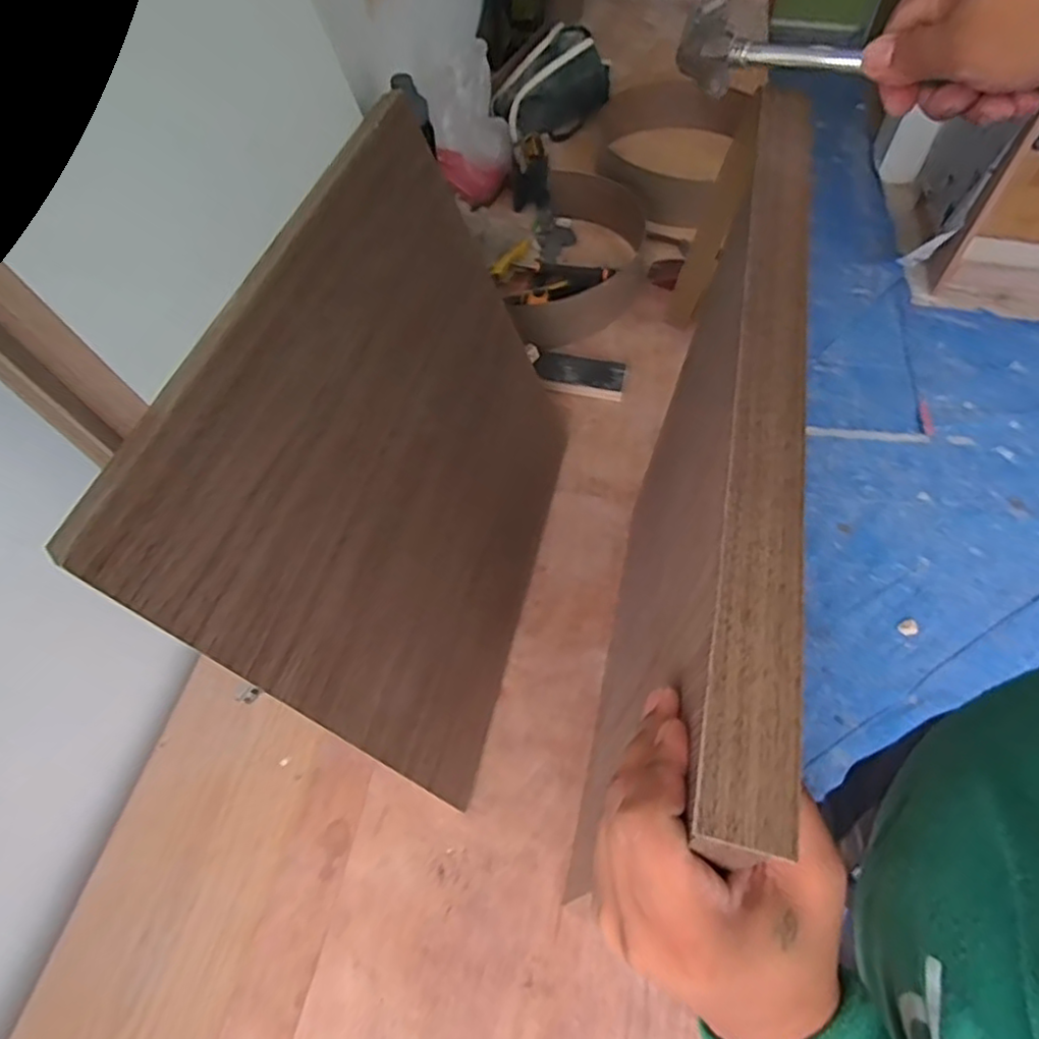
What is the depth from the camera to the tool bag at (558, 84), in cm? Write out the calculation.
Edge pixels: (493, 115), (592, 34)
True size across the view ≈ 25.8 cm
Size in pixels = sqrt((592 - 493)^2 + (115 - 34)^2) = 128 px
Focal length ≈ 660 px
Distance from the camera = focal length * true size / size in pixels = 660 * 25.8 / 128 = 133.0 cm
